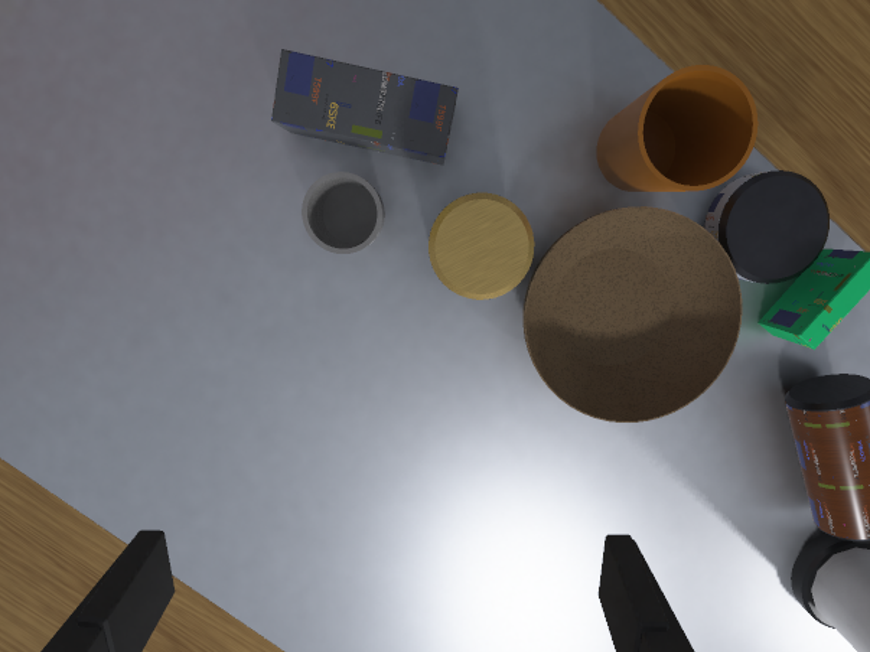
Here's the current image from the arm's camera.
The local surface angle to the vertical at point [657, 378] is 41 deg.
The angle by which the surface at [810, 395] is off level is 90 deg.
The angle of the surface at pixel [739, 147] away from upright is 2 deg.
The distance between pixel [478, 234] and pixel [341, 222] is 16 cm.
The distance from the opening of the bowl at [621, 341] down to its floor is 5 cm.
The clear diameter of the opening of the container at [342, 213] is 5 cm.
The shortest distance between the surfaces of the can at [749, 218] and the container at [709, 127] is 4 cm.
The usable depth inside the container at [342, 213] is 5 cm.
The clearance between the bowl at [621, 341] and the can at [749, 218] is 1 cm.
